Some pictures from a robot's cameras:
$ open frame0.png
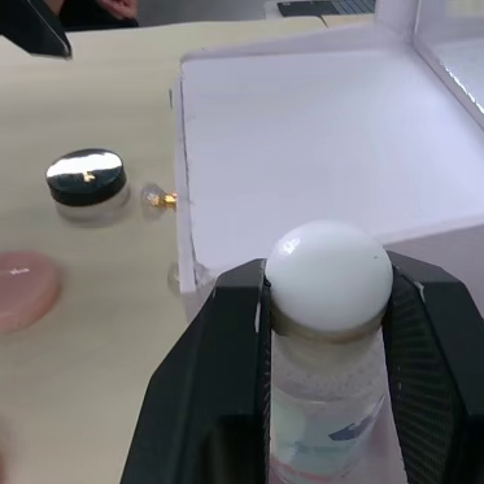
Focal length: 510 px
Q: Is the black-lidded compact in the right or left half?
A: left
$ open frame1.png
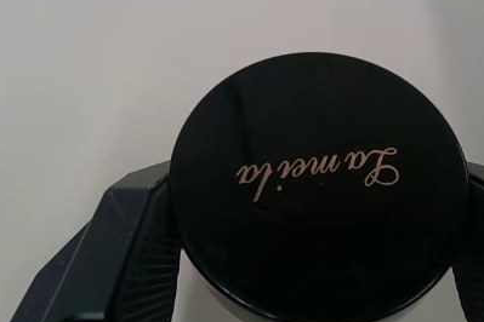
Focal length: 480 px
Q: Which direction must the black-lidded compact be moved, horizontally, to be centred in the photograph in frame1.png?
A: left
